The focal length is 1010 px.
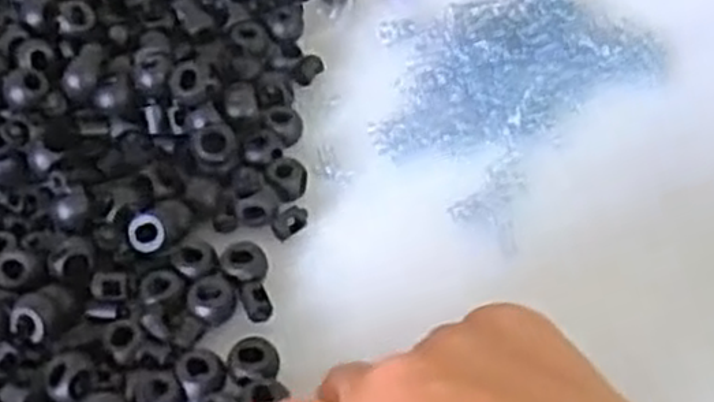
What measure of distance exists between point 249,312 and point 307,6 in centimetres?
16.4

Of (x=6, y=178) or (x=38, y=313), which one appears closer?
(x=38, y=313)

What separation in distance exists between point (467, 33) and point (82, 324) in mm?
212

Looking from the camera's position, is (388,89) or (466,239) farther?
(388,89)

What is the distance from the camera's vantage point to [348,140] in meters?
0.423

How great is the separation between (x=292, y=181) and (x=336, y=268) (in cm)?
4.2

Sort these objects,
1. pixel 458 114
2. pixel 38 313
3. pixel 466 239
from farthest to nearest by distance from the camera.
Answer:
pixel 458 114
pixel 466 239
pixel 38 313

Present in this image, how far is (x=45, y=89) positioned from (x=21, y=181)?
0.126ft

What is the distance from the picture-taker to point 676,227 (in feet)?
1.296

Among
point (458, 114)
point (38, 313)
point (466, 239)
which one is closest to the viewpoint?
point (38, 313)

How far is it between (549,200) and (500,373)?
0.153m

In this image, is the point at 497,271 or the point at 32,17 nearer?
the point at 497,271

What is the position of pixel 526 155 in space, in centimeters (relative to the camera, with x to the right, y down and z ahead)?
(7.0, -1.9, 41.4)

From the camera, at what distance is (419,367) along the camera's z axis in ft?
0.847

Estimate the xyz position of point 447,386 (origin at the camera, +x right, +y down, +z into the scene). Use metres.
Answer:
(0.023, 0.046, 0.254)

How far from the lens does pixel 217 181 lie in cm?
39.9

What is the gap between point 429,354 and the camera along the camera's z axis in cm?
26.3

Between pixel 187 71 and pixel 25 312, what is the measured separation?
0.378 ft

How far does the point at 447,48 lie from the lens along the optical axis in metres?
0.452

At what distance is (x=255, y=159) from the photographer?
41.1 centimetres

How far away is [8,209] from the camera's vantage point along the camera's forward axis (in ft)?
1.310

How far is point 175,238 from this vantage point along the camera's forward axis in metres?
0.382

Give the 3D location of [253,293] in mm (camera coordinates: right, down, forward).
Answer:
(-38, 33, 369)
